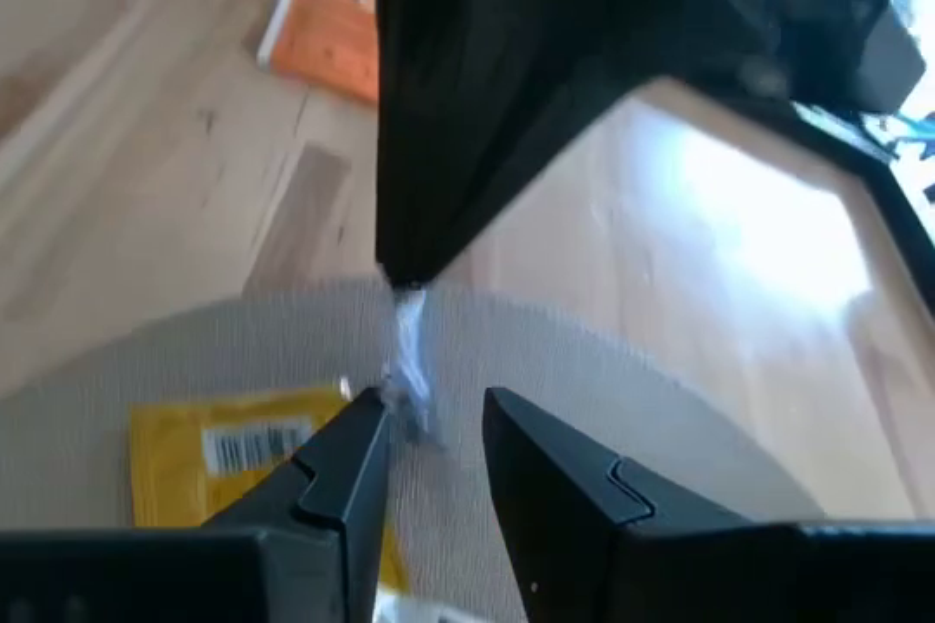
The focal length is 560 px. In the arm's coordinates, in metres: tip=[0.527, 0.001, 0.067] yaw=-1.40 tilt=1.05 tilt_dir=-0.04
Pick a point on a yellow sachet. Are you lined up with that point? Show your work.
Yellow sachet: pixel (236, 459)
Spot straight below the gripper: (347, 509)
Offset right in the image ~ -0.033 m
Offset up in the image ~ 0.006 m
Image right, in the arm's axes = (cos(yaw), sin(yaw)) = (cos(-1.40), sin(-1.40)) = (0.170, -0.985)
Image up, in the arm's axes = (-sin(yaw), cos(yaw)) = (0.985, 0.170)
Move = offset right * image right + offset up * image up = -0.033 * (0.170, -0.985) + 0.006 * (0.985, 0.170) = (0.000, 0.034) m
New position = tip + move = (0.527, 0.001) + (0.000, 0.034) = (0.527, 0.035) m
Distance to move = sqrt(0.000**2 + 0.034**2) = 0.034 m
Lined up (within 0.02 m)? 0.034 >= 0.02, so no
